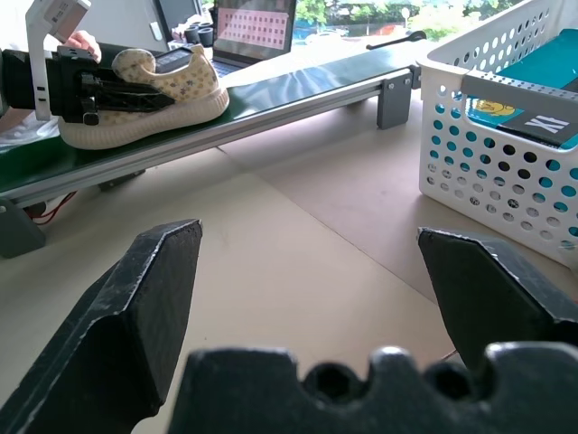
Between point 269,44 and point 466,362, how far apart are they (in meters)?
0.845

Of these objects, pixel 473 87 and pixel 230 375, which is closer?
pixel 230 375

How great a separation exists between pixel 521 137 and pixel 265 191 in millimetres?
237

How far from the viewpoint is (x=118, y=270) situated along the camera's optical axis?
0.065m

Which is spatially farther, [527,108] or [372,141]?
[372,141]

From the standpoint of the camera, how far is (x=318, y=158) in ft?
1.389

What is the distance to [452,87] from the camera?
0.256 m

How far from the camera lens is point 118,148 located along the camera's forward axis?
0.355m

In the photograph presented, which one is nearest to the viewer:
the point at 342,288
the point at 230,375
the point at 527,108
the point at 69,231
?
the point at 230,375

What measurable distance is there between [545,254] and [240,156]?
1.068 feet

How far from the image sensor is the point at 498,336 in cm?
6.9

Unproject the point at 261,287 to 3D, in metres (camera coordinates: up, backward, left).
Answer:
(-0.059, -0.297, 0.020)

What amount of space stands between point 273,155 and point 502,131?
255 millimetres

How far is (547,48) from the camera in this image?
35.1 centimetres

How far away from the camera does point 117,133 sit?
346 mm

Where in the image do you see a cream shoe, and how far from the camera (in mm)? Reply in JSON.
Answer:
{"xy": [196, 89], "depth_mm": 356}

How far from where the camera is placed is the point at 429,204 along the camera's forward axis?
13.40 inches

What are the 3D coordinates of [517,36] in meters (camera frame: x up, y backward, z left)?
(0.169, -0.337, -0.219)
